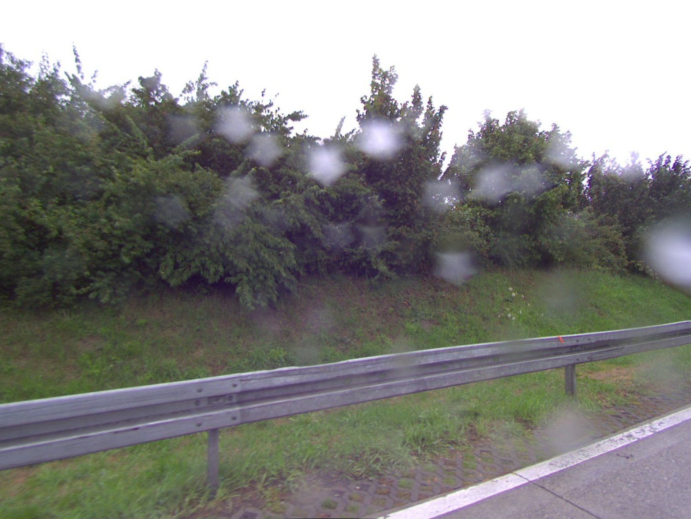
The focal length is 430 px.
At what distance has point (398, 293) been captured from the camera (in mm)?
8560

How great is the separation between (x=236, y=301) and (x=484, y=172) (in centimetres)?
783

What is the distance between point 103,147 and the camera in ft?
21.2

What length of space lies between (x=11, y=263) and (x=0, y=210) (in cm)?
82

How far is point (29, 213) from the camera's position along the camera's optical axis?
5406mm

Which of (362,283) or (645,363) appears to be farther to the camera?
(362,283)

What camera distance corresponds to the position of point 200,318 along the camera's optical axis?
6.27 m

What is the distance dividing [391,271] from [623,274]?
388 inches

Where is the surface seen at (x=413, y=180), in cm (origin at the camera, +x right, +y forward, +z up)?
(132, 841, 149)

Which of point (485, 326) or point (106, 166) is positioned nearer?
point (106, 166)

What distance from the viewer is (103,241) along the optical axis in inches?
227

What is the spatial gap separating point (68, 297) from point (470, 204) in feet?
30.5

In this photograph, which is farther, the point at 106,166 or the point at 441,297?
the point at 441,297

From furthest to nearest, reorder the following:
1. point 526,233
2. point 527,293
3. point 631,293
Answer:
point 631,293, point 526,233, point 527,293

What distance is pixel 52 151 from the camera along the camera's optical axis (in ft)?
19.0

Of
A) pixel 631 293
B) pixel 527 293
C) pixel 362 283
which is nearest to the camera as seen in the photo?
pixel 362 283

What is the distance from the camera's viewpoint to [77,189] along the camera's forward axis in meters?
5.86

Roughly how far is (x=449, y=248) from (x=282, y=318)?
5.69 m

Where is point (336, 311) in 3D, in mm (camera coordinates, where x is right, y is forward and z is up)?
(-170, 7504, -885)

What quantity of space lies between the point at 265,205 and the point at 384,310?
9.43 feet

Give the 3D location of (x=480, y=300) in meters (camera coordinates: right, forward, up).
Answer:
(2.92, 9.30, -0.86)

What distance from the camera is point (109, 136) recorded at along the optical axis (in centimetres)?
631

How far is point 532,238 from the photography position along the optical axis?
1200 centimetres
